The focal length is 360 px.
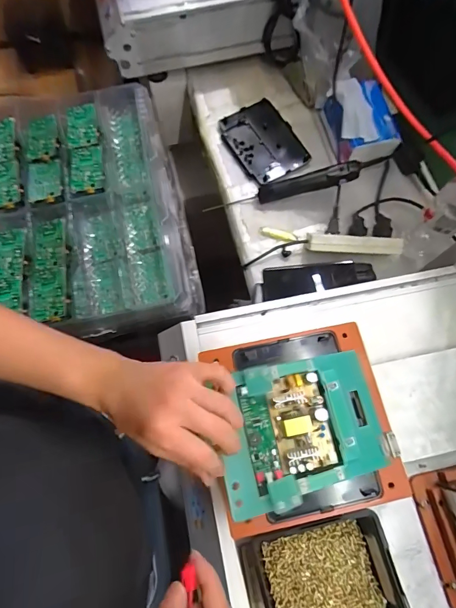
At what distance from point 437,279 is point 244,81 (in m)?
0.59

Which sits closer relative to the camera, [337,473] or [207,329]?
[337,473]

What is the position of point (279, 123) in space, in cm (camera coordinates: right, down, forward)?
(11.0, -38.1, 77.0)

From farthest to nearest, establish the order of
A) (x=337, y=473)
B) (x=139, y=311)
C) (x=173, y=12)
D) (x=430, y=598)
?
(x=173, y=12), (x=139, y=311), (x=430, y=598), (x=337, y=473)

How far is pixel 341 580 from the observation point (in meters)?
0.39

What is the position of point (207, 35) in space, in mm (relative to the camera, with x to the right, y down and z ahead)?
(-43, -554, 752)

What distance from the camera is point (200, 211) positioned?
3.647 feet

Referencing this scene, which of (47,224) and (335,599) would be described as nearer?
(335,599)

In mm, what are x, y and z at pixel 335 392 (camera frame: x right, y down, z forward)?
(118, 98, 396)

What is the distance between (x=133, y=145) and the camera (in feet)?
2.46

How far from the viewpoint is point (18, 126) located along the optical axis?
30.20 inches

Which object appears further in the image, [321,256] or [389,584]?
[321,256]

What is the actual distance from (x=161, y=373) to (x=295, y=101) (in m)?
0.71

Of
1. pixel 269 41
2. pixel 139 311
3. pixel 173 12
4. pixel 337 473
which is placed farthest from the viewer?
pixel 269 41

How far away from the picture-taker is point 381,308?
514 millimetres

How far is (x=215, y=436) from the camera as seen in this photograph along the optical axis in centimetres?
30.9

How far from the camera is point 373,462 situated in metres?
0.38

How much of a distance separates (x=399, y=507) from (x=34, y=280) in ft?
2.15

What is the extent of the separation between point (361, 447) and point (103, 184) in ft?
2.04

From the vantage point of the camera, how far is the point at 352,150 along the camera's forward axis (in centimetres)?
69.1

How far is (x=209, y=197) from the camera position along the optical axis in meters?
1.07

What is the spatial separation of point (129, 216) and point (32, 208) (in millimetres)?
178

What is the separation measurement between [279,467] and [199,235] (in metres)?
0.91
